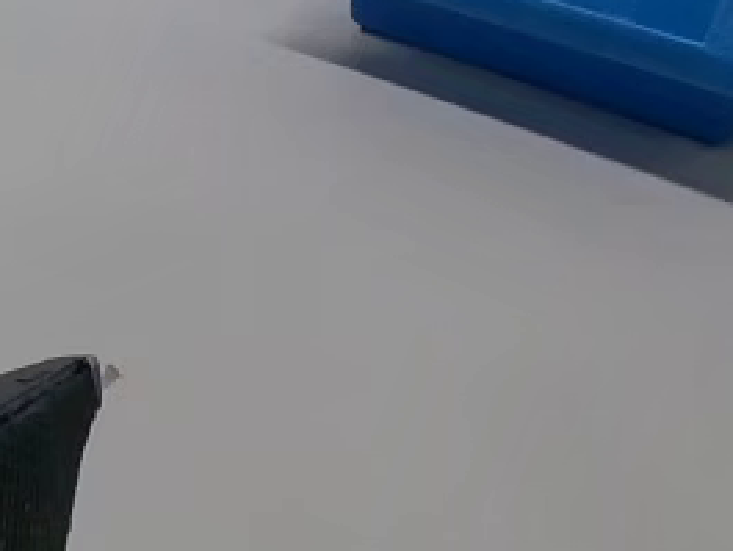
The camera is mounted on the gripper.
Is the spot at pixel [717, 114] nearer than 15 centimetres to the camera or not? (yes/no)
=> No.
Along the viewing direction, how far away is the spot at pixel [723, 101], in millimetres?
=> 229 millimetres.
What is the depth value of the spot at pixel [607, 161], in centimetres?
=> 24.0 centimetres.
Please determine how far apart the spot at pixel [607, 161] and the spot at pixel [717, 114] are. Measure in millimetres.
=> 25 millimetres.
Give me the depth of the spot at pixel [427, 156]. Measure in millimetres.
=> 240 millimetres.
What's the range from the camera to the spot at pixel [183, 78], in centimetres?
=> 26.3 centimetres.
